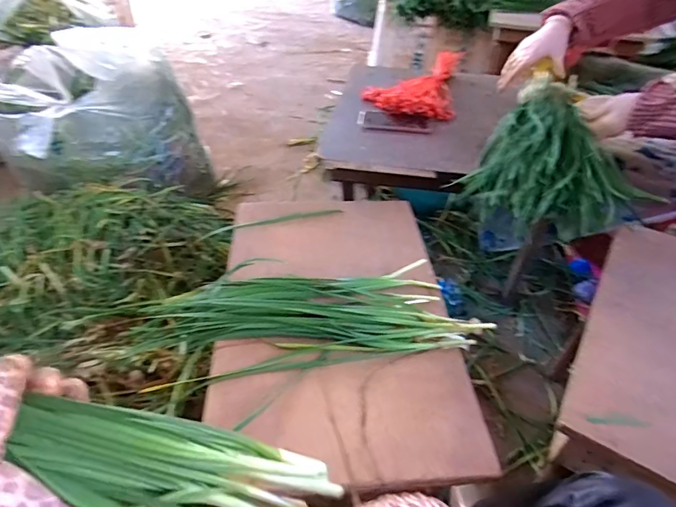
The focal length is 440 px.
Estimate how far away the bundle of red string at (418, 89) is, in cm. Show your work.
Edges: (361, 94), (449, 94)
Actual size ≈ 23.7 cm
Size in pixels = 449 - 361 = 88 px
Depth = focal length * actual size / size in pixels = 440 * 23.7 / 88 = 118.5 cm
